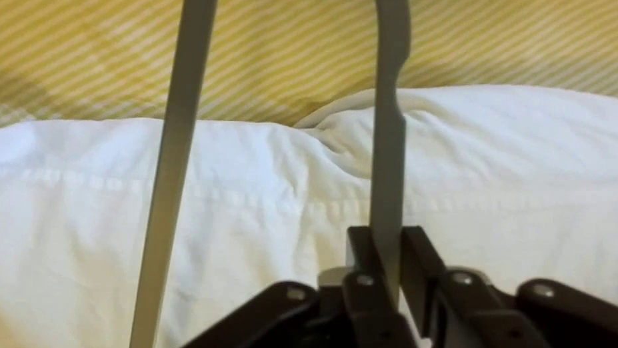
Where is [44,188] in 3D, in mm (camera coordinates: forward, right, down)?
(291, -159, 9)

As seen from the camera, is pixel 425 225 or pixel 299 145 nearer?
pixel 425 225

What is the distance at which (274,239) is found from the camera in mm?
302

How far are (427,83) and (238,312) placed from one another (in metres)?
0.313

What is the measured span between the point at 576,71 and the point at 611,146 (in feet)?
0.355

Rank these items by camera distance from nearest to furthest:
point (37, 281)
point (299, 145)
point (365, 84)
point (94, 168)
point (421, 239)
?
point (421, 239) < point (37, 281) < point (94, 168) < point (299, 145) < point (365, 84)

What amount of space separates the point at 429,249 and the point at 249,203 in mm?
177

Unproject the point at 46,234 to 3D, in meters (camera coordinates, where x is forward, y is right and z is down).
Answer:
(0.283, -0.154, 0.036)

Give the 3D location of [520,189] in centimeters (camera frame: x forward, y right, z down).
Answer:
(29.4, 12.6, 1.0)

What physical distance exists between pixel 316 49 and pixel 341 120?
2.36 inches

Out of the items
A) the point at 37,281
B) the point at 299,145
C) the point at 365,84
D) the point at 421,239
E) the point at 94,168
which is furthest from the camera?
the point at 365,84

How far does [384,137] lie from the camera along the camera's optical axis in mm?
158

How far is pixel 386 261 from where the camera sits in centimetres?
16.1

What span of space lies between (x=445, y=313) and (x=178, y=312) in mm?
204

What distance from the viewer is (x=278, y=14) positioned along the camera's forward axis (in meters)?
0.350

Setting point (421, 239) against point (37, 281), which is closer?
point (421, 239)

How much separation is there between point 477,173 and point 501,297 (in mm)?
181

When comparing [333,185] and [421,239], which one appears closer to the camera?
[421,239]

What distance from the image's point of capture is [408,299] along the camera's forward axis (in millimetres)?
154

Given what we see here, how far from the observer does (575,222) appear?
11.37 inches

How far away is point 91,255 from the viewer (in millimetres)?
286

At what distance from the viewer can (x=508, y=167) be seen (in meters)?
0.300

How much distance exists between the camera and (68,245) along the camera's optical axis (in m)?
0.285
